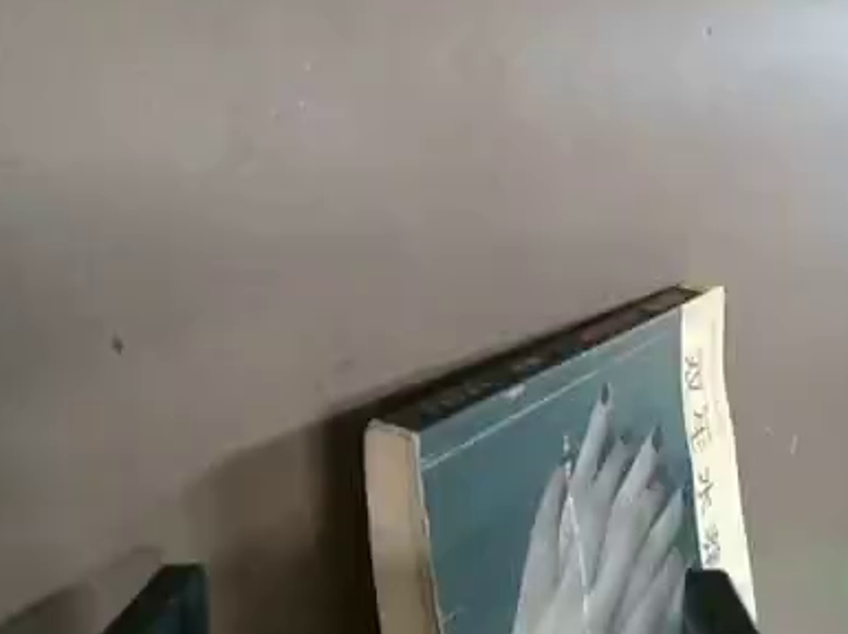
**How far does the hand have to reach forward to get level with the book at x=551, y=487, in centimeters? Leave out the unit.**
6.0

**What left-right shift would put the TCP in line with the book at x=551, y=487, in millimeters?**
21 right

